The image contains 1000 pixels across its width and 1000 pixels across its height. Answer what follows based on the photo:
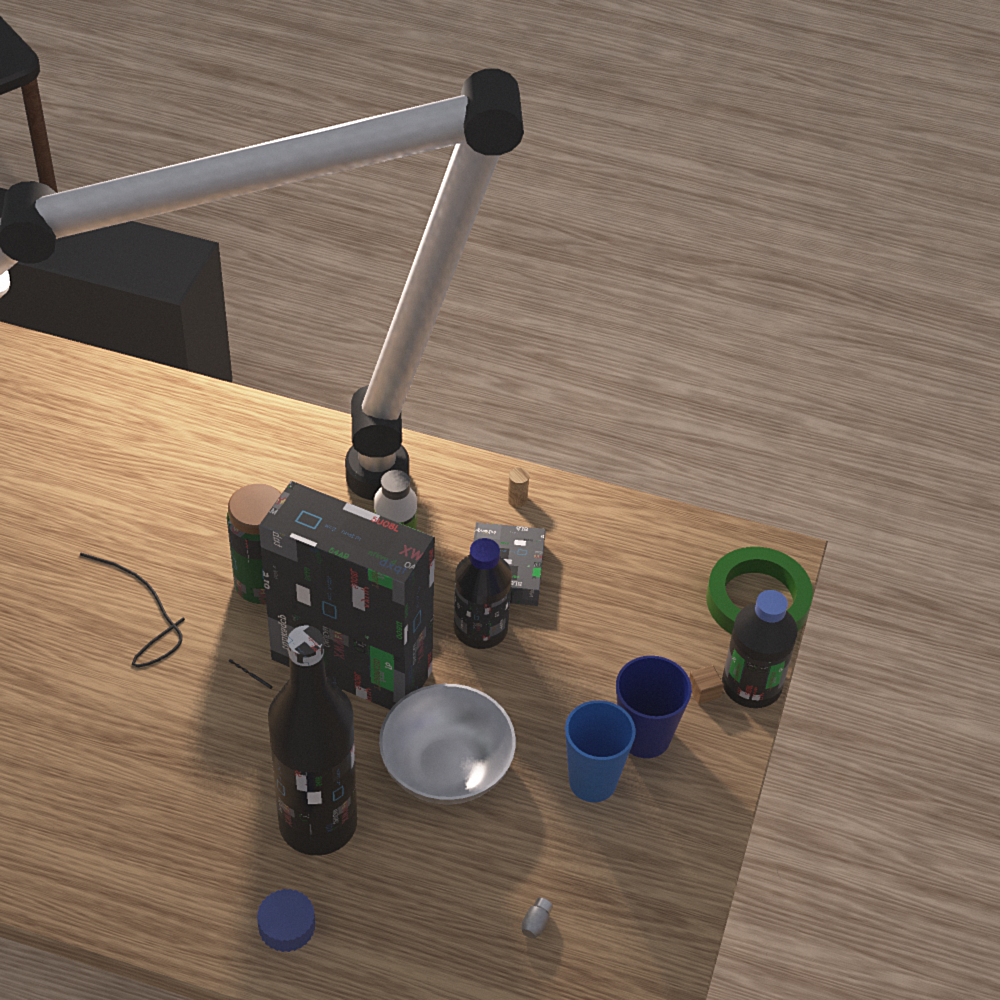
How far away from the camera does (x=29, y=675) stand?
194.4 cm

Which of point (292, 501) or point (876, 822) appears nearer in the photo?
point (292, 501)

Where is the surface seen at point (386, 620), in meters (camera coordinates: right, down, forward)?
(-0.108, 0.115, 1.817)

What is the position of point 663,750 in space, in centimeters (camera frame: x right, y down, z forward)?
(16.3, 25.0, 190.7)

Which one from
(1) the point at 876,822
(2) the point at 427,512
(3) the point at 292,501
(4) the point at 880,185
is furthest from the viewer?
(4) the point at 880,185

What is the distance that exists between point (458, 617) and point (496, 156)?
1.587 feet

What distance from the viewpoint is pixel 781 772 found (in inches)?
111.90

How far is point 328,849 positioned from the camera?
182.1cm

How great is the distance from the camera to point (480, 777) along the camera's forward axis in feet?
6.171

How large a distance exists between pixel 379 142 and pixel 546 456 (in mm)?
1509

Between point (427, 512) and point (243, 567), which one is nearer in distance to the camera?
point (243, 567)

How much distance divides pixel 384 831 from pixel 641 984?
28.7 centimetres

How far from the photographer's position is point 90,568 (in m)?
2.034

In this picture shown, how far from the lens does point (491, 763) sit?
6.191 feet

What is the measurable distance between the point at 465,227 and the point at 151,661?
55.1 cm

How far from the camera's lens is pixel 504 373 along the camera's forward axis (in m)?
3.341

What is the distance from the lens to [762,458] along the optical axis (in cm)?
323.8
